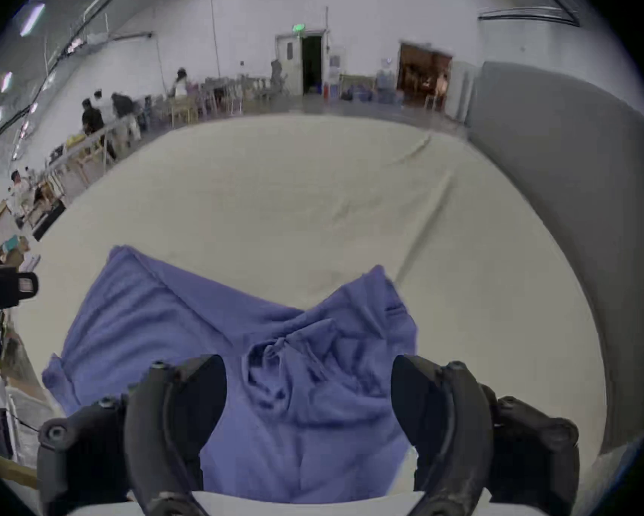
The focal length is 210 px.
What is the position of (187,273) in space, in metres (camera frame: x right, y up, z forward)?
(-0.214, -0.024, 0.296)

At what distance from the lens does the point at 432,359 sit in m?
0.224

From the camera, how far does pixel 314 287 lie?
29.3 centimetres

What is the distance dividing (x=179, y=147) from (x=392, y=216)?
996mm

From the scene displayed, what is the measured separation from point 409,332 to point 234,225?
343 mm

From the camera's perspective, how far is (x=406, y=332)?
0.245 metres

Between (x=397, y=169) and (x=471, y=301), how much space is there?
42.3 centimetres

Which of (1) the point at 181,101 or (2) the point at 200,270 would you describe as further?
(1) the point at 181,101

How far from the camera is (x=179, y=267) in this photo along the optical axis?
30.8 cm

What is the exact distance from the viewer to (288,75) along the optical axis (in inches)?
190.42

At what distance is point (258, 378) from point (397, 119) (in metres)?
4.928

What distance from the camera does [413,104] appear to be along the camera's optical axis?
5.426 m

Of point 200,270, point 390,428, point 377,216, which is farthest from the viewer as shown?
point 377,216

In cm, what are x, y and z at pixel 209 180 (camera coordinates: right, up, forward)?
(-30.3, 21.2, 50.8)

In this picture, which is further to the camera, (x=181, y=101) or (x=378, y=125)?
(x=181, y=101)

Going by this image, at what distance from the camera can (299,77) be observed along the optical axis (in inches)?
191.52

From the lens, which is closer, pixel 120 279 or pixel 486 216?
pixel 120 279

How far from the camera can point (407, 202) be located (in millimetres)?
441

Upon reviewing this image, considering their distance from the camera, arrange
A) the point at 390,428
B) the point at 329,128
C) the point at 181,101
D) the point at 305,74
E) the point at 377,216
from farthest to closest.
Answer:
1. the point at 305,74
2. the point at 181,101
3. the point at 329,128
4. the point at 377,216
5. the point at 390,428

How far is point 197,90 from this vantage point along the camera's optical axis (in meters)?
3.546

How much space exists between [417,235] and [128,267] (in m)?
0.554

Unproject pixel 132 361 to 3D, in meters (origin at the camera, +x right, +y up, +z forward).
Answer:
(-0.259, -0.144, 0.193)

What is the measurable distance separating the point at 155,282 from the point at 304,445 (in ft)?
1.063
